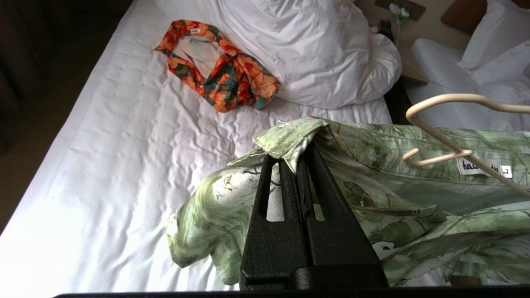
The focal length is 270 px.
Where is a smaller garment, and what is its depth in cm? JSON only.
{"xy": [240, 83], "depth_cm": 88.5}
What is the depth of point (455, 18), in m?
1.807
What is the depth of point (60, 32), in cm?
148.5
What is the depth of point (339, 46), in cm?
95.0
